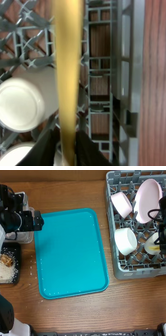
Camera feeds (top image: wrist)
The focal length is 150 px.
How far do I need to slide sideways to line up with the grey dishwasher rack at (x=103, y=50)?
For the grey dishwasher rack at (x=103, y=50): 6.1 centimeters right.
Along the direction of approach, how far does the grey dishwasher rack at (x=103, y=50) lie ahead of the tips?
16.6 centimeters.
